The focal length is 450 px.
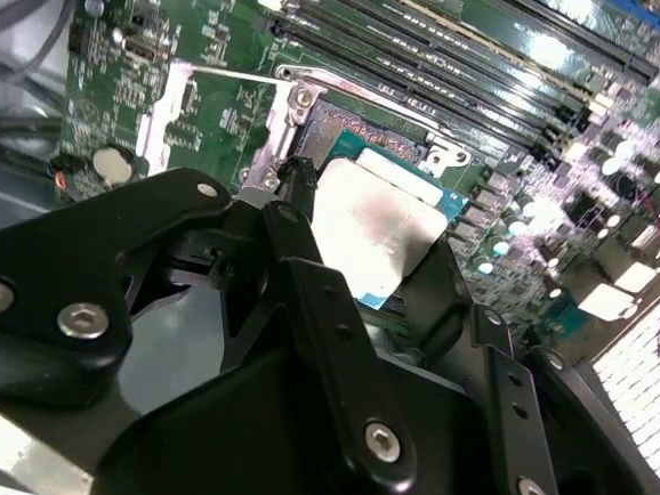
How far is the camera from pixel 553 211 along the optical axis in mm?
240

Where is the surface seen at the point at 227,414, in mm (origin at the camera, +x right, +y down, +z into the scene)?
(-15, 24, 65)

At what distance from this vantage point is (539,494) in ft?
0.224

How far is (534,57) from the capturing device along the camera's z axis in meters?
0.199

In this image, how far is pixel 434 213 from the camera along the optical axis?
5.79 inches

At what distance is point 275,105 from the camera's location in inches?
8.36

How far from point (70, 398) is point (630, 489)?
0.098m

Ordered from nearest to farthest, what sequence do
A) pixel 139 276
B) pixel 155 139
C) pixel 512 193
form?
1. pixel 139 276
2. pixel 155 139
3. pixel 512 193

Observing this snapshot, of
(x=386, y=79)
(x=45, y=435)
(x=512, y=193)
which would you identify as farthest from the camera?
(x=512, y=193)

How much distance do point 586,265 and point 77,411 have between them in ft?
0.840

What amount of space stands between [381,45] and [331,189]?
0.304 ft

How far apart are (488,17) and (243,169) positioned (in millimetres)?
134

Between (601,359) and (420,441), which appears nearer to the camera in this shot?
(420,441)

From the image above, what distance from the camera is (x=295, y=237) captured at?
0.344 ft

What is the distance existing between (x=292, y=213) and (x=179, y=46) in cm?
13.8

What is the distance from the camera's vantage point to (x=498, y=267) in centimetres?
26.1

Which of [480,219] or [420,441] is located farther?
[480,219]

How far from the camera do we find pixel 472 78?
205mm

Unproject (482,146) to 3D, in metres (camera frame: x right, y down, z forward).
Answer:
(0.075, -0.050, 0.223)

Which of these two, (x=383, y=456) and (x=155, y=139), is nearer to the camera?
(x=383, y=456)

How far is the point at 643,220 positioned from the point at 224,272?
222mm

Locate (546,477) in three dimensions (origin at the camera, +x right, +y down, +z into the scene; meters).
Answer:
(0.035, 0.038, 0.073)

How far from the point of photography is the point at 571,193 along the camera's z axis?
0.234 metres
